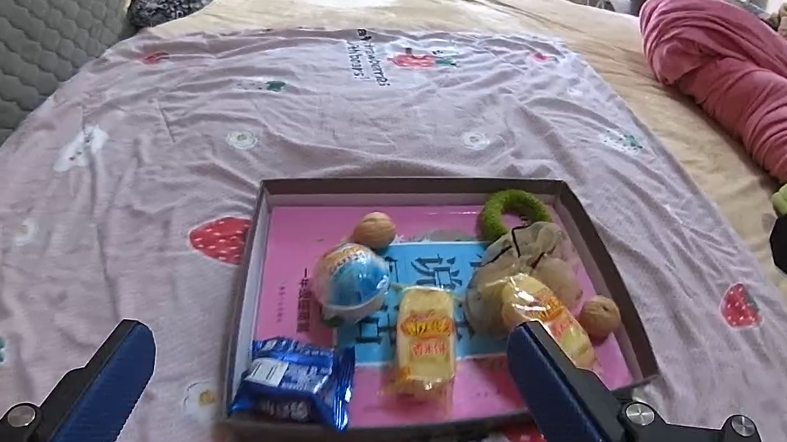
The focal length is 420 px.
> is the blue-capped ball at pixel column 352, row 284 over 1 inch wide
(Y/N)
Y
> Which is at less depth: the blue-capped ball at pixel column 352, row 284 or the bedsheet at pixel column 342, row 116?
The blue-capped ball
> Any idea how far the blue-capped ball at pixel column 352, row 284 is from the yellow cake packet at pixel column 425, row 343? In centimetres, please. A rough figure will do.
6 centimetres
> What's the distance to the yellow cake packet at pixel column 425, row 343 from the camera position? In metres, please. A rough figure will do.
0.26 metres
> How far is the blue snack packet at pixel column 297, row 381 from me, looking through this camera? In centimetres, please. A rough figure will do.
23 centimetres
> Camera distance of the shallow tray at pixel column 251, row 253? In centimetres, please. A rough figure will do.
33 centimetres
